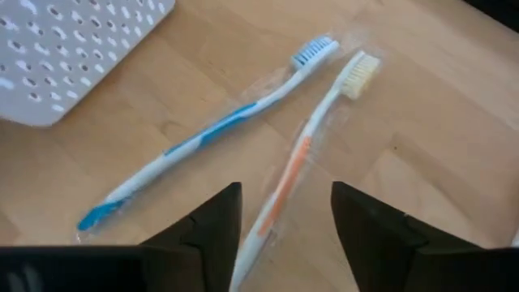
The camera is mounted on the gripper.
Measure how far the orange toothbrush at (304, 154) is from the gripper's fingertips.
Answer:
5.1 cm
whats the distance to the blue toothbrush at (212, 134) from the gripper fingers
Answer:
6.9 cm
